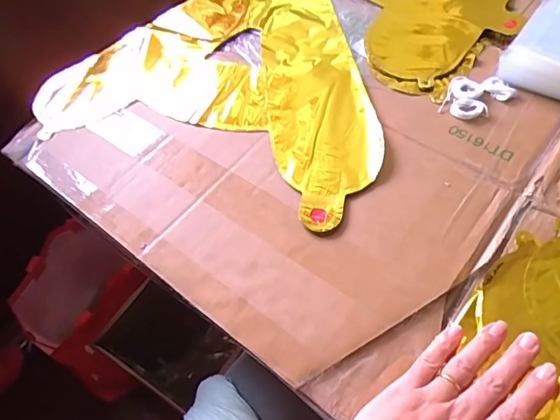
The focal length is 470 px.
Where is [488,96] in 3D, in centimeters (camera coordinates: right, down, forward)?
(21.9, -11.9, 48.0)

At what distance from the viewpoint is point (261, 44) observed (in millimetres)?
569

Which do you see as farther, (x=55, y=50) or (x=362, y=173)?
(x=55, y=50)

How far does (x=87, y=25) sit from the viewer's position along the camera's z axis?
116.7 centimetres

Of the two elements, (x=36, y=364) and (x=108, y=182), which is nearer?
(x=108, y=182)

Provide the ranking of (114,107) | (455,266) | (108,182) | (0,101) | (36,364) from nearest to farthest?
(455,266), (108,182), (114,107), (0,101), (36,364)

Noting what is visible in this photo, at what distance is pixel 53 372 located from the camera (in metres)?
1.262

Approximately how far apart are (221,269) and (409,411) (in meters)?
0.185

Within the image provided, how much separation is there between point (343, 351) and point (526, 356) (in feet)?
0.413

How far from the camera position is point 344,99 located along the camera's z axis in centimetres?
49.2

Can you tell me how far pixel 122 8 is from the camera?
3.889 ft

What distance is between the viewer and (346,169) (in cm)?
43.7

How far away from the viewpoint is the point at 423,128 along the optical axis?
46.1 cm

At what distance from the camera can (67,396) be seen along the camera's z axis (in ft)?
4.340

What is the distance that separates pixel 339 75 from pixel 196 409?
0.411 metres

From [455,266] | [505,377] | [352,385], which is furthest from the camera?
[455,266]

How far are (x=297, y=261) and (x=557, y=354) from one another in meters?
0.205

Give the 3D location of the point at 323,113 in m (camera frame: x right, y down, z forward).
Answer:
(0.046, -0.101, 0.487)

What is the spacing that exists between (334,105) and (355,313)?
23.1 centimetres

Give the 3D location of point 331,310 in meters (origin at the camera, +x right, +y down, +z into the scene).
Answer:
(0.040, 0.079, 0.367)

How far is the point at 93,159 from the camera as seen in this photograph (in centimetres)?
50.0

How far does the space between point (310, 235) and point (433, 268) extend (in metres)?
0.106
